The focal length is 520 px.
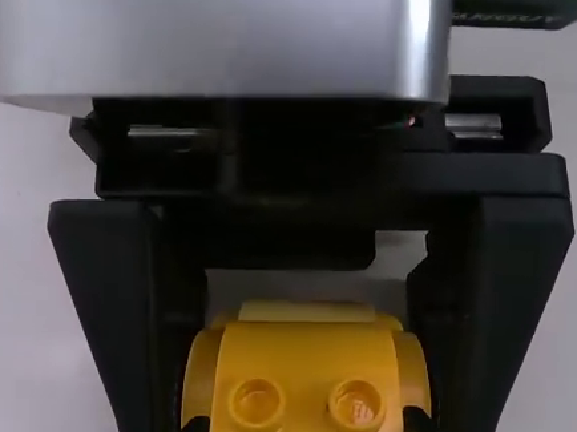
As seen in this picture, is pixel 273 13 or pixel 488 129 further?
pixel 488 129

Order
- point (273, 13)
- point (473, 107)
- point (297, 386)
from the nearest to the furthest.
point (273, 13) → point (297, 386) → point (473, 107)

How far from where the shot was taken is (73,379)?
0.469 ft

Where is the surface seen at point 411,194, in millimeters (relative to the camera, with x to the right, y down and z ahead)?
(23, -4, 95)

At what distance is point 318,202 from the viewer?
0.096 meters

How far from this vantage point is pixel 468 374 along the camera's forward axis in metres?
0.096

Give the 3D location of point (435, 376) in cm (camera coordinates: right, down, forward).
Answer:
(3.1, 3.4, 10.5)

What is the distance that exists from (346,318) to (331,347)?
0.017m

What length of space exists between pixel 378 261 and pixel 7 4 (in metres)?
0.129

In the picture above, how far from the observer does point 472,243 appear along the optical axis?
94mm

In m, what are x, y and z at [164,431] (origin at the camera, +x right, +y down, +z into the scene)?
(-0.024, 0.042, 0.100)

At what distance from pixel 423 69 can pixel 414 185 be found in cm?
3.9

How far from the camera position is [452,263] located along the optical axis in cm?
10.2

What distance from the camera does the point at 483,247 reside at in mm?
93

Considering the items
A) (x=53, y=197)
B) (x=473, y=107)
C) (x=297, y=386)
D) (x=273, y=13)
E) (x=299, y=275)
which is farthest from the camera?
(x=53, y=197)

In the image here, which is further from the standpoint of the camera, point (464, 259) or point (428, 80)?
point (464, 259)

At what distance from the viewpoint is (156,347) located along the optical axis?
99 mm

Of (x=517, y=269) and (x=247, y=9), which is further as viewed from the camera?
(x=517, y=269)

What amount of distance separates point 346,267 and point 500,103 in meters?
0.068

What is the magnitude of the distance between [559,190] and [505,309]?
0.024 meters

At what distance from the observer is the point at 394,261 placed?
16.6 centimetres

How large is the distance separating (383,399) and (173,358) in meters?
0.046

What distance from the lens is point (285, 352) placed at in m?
0.092
